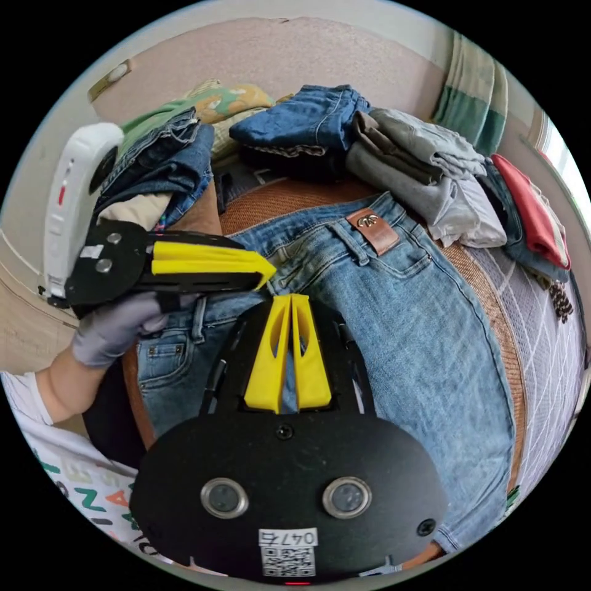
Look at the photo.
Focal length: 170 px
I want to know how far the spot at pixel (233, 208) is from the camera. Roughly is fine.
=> Depth: 38 centimetres.
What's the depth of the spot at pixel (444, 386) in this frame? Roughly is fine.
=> 19 centimetres.
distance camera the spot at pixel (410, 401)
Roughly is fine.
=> Depth: 19 centimetres.
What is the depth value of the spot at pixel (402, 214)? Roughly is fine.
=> Its depth is about 31 centimetres.
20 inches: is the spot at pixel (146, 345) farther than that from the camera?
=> no
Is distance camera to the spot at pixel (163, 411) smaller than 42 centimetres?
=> yes
